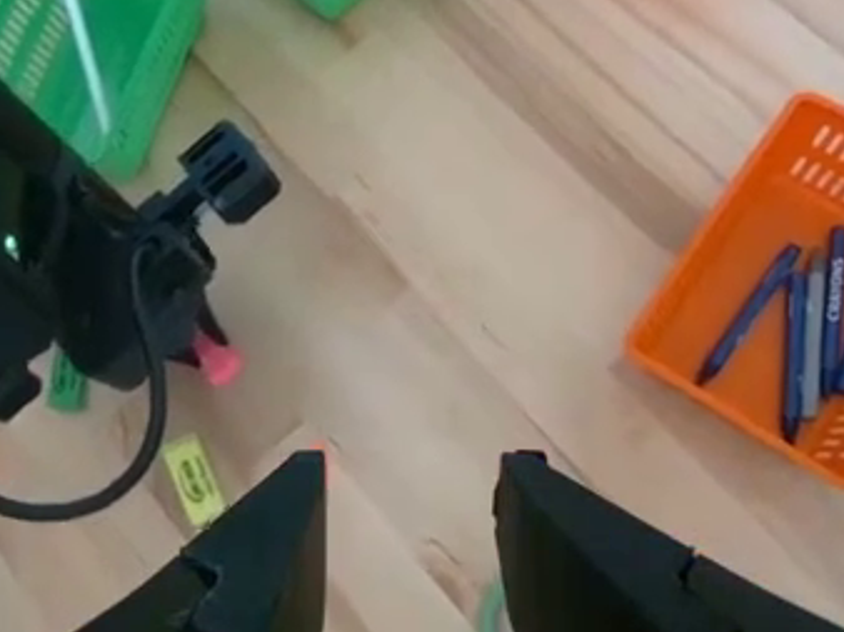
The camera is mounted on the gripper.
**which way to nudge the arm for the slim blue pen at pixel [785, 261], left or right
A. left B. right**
B

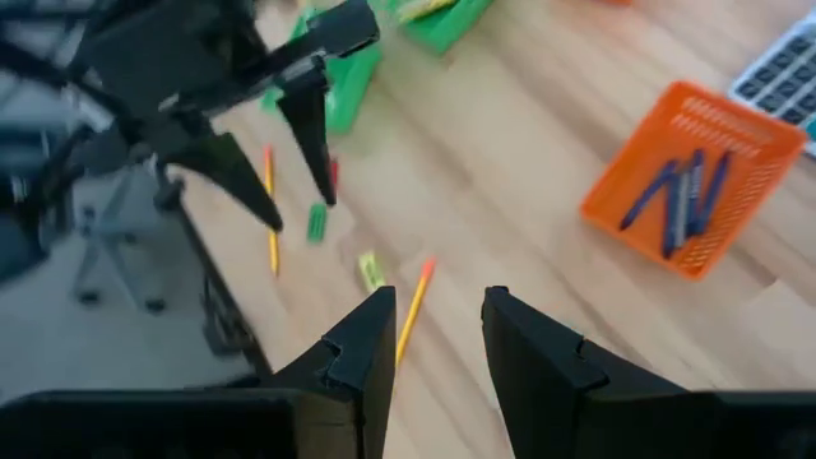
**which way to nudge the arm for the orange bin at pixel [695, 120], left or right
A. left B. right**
B

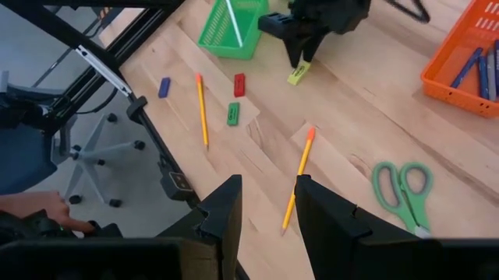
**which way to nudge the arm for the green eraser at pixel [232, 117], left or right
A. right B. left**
B

